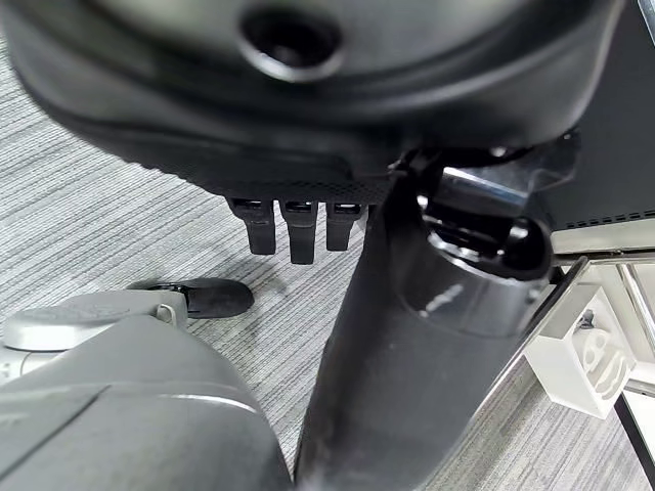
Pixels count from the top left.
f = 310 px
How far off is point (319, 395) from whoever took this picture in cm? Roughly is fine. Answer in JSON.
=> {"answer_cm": 12}
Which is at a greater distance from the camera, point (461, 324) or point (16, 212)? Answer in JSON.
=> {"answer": "point (16, 212)"}
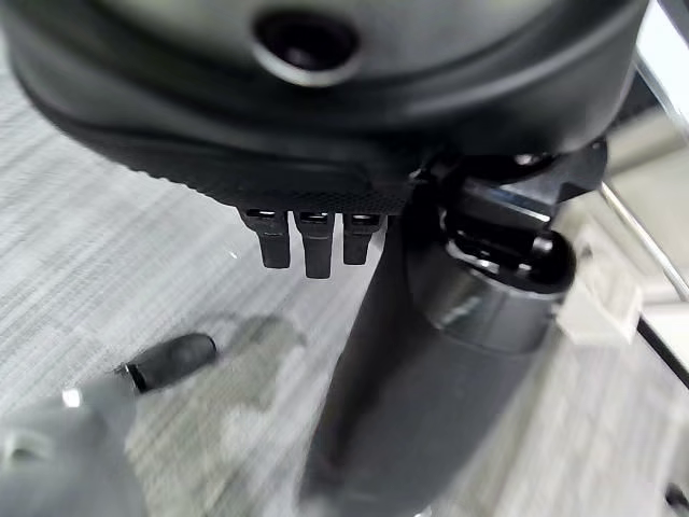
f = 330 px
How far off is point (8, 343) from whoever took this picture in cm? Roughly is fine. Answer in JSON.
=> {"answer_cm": 50}
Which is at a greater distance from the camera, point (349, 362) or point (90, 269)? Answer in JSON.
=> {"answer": "point (90, 269)"}
